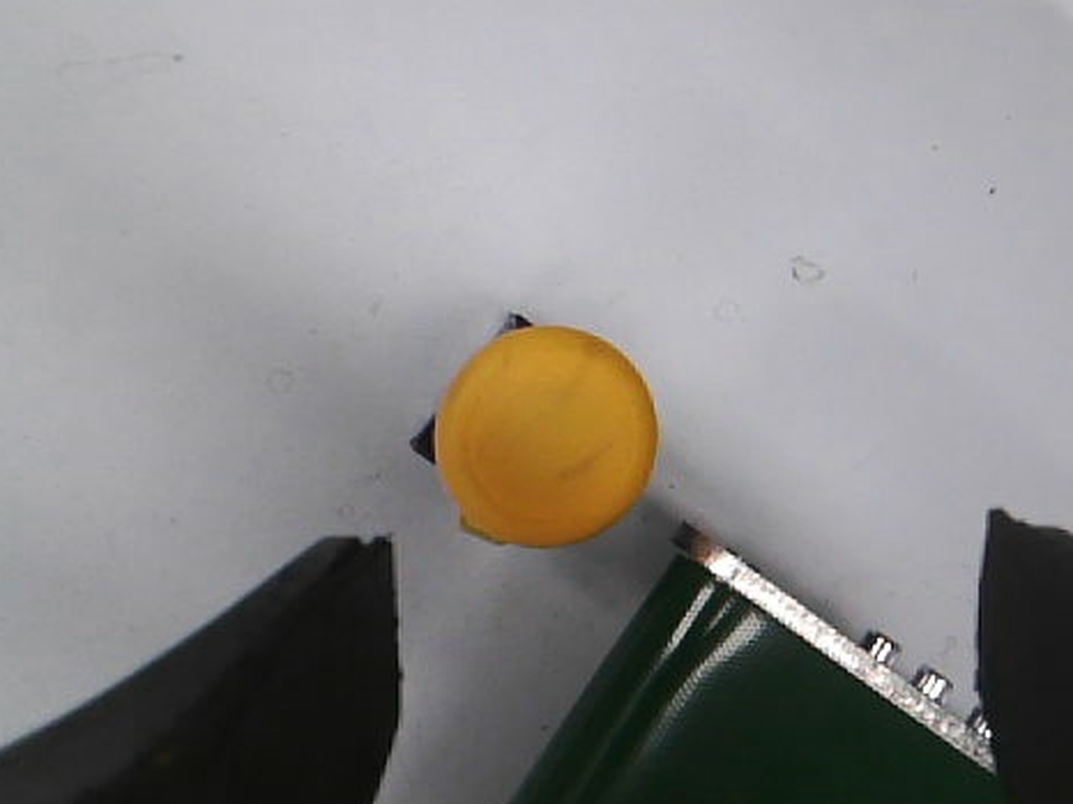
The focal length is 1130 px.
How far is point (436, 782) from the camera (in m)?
0.259
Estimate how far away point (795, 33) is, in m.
0.285
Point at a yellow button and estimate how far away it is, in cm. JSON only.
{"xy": [544, 425], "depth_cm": 19.6}
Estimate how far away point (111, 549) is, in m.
0.243
